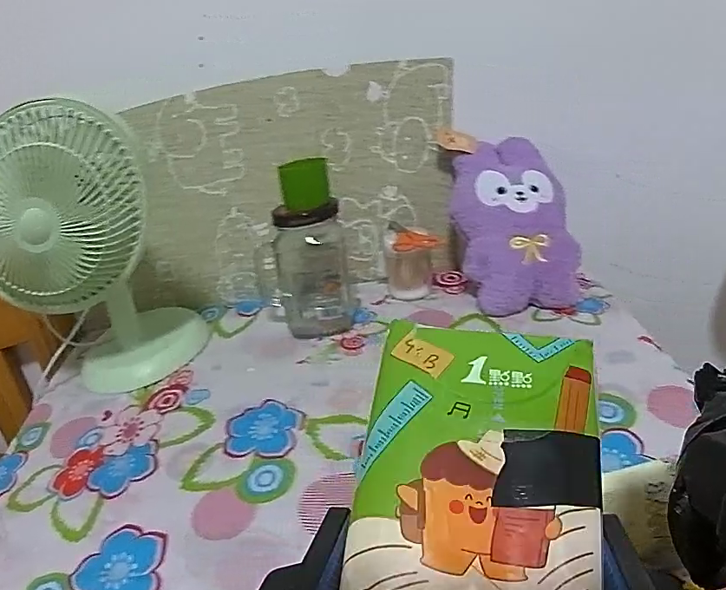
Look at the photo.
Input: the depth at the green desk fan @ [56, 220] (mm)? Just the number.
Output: 428
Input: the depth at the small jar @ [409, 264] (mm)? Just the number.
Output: 624
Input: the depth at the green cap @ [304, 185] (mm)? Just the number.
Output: 537
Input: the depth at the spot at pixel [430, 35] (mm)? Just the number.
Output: 598
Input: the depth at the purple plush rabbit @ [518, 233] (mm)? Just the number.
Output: 566
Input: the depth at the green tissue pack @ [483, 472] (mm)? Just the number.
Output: 101
